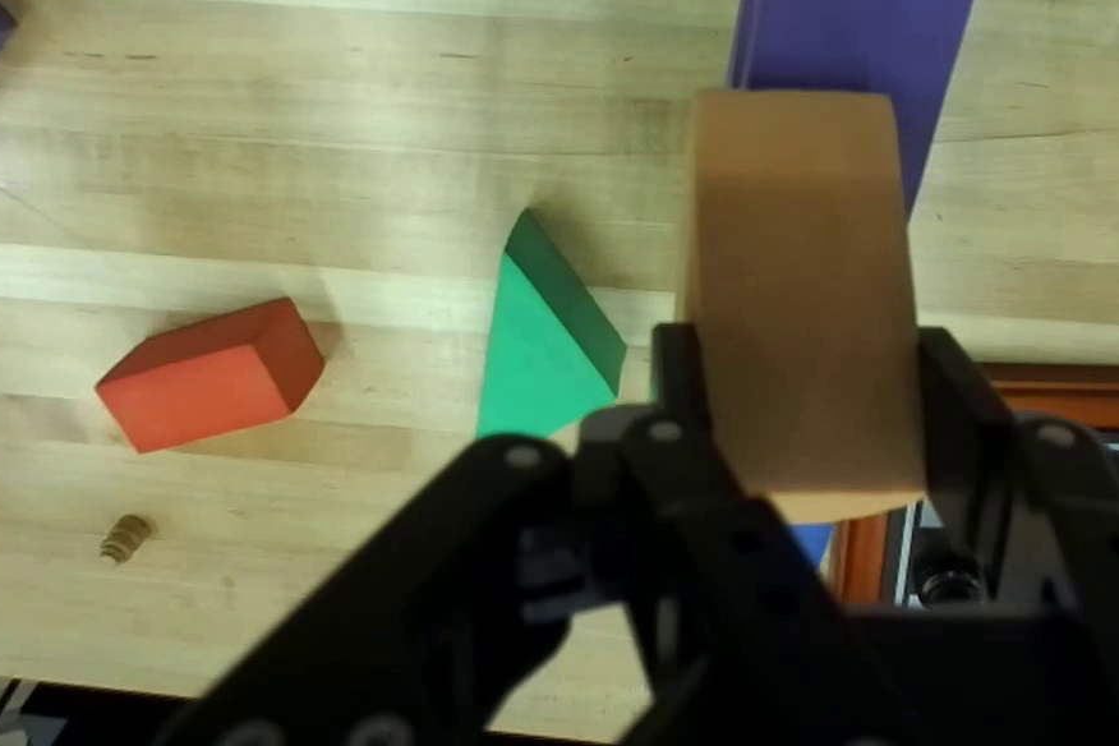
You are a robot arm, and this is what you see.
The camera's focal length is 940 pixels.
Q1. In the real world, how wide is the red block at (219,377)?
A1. 1.9 inches

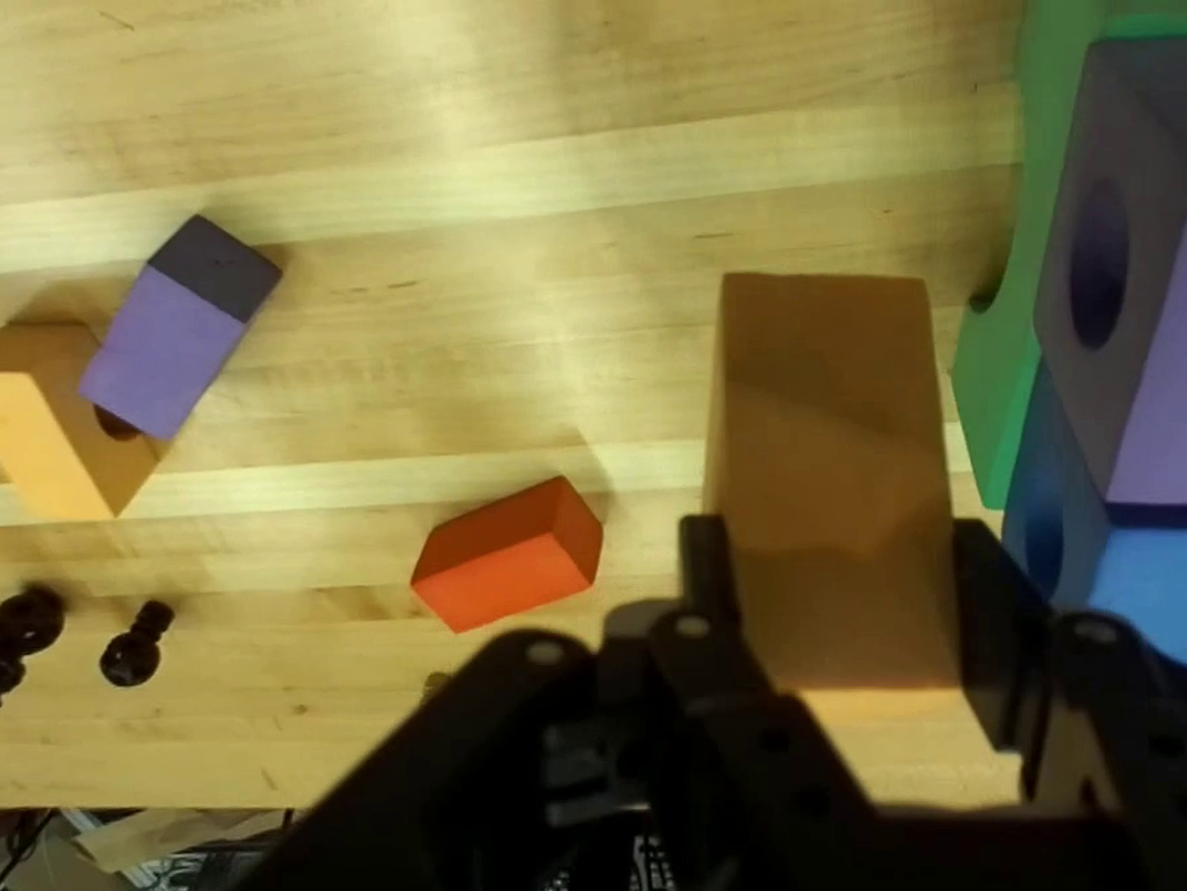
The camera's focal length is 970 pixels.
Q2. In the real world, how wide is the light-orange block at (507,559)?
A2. 1.9 inches

